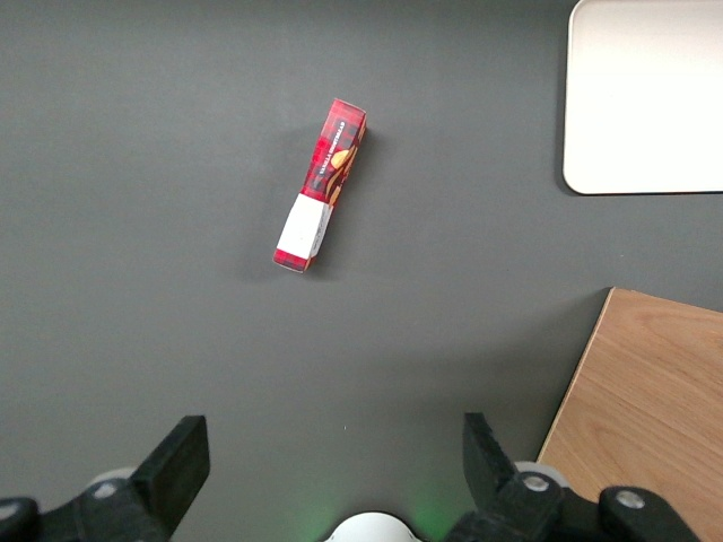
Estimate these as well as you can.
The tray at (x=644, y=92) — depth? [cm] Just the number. 61.0
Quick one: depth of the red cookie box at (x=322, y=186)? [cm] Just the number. 52.2
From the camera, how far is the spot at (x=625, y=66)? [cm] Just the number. 60.5
